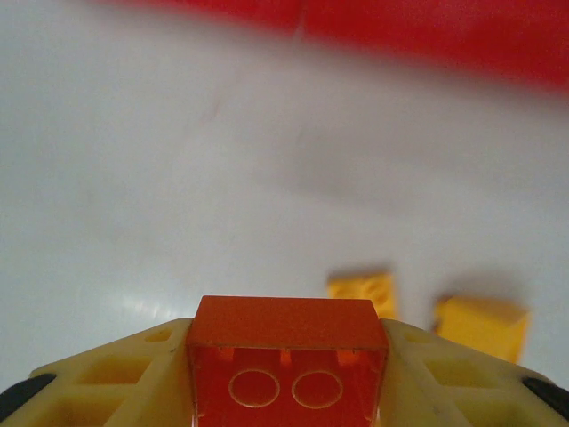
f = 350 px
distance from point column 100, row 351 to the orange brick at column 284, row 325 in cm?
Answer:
3.9
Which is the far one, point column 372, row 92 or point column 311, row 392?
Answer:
point column 372, row 92
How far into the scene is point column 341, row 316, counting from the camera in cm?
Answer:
8.2
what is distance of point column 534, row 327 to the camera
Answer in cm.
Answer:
17.5
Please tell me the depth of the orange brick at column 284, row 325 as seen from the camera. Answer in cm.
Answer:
7.8
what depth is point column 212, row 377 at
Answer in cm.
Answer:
7.9
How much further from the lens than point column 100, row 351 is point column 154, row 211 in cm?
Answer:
11.0
